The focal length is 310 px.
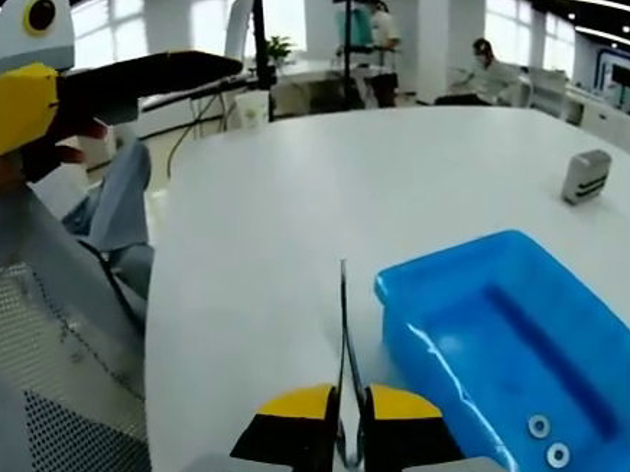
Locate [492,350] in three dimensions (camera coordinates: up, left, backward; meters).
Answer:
(-0.074, -0.111, -0.162)

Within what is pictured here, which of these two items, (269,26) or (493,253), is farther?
(269,26)

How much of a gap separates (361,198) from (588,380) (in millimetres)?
282

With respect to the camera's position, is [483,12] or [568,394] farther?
[483,12]

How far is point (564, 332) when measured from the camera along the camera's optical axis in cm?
14.1

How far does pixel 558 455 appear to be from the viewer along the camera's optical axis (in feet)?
0.30

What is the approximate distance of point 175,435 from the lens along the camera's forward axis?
0.449 ft

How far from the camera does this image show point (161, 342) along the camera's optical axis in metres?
0.19

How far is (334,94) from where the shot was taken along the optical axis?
242.4 centimetres

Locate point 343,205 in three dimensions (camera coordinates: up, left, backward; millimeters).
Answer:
(33, -30, -327)

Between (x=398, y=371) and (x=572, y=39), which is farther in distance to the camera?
(x=572, y=39)

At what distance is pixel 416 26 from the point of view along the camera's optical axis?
3631 mm

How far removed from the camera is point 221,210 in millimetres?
342

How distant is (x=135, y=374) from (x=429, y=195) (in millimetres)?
340

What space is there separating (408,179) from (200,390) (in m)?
0.33

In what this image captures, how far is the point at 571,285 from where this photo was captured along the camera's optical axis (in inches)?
5.40

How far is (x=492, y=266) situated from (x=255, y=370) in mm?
174

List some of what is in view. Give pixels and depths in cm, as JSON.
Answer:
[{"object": "container", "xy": [460, 331], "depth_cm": 17.8}, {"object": "bench", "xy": [257, 215], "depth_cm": 32.3}]
